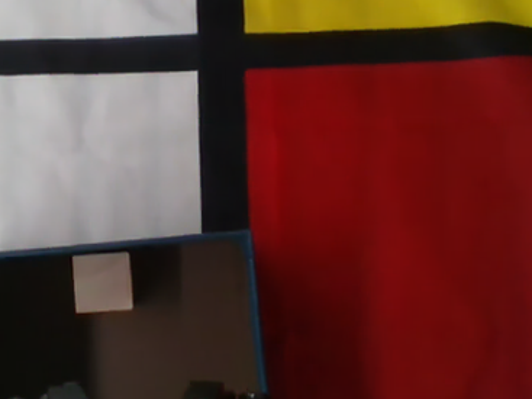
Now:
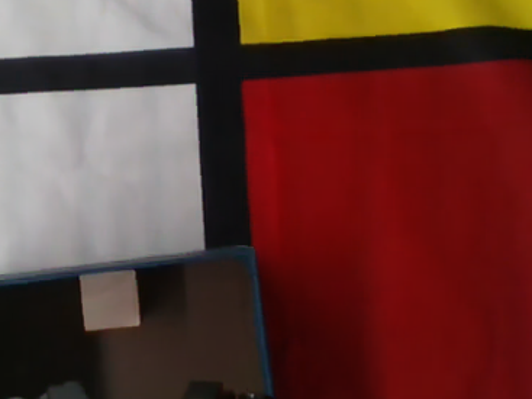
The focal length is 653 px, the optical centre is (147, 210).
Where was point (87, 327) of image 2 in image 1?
[78, 309]
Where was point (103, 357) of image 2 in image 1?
[94, 342]
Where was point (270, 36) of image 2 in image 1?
[275, 27]
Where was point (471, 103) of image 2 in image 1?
[476, 99]
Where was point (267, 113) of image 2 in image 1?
[269, 103]
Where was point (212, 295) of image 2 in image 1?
[208, 284]
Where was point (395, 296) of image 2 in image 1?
[395, 292]
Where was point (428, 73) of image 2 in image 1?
[432, 68]
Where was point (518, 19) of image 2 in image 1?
[523, 16]
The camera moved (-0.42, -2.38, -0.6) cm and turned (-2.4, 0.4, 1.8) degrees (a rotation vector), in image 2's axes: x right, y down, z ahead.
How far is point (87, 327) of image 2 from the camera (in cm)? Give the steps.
In image 1: (78, 309)
Lens distortion: small
Without the rotation = (78, 309) rotated by (2.4, -0.4, -1.8) degrees = (76, 283)
Parallax in y = 283 − 327 = -44 px
Pixels from centre = 283 − 210 = 73 px
Depth = (focal length × move down − pixels from centre × move ahead) ÷ parallax = (653 × (-2.38) − 73 × (-0.6)) ÷ (-44) = (-1554.14 − (-43.8)) ÷ (-44) = -1510.34 ÷ (-44) = 34.3 cm
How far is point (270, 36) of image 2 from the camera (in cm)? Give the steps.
In image 1: (275, 27)
Lens distortion: small
Without the rotation = (275, 27) rotated by (2.4, -0.4, -1.8) degrees = (266, -7)
Parallax in y = -7 − 36 = -43 px
Pixels from centre = -7 − 210 = -217 px
Depth = (focal length × move down − pixels from centre × move ahead) ÷ parallax = (653 × (-2.38) − (-217) × (-0.6)) ÷ (-43) = (-1554.14 − 130.2) ÷ (-43) = -1684.34 ÷ (-43) = 39.2 cm
